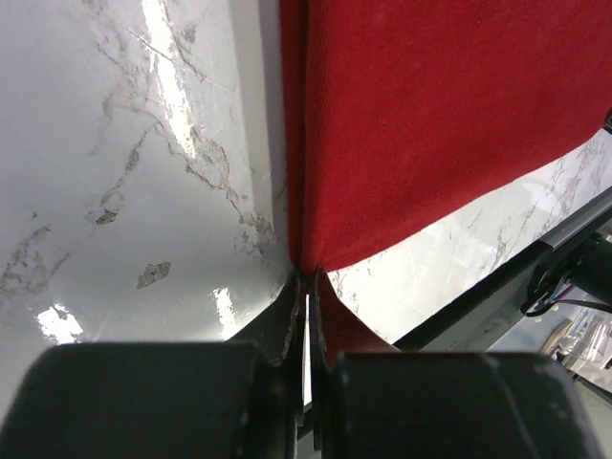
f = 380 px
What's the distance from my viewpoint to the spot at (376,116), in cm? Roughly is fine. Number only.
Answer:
12
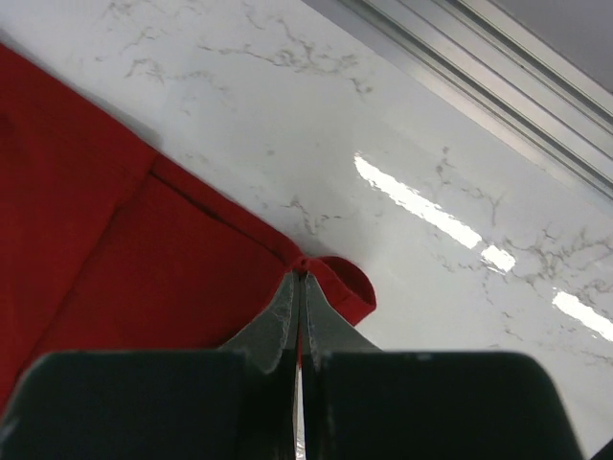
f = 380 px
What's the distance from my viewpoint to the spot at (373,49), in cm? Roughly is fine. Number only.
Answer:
19
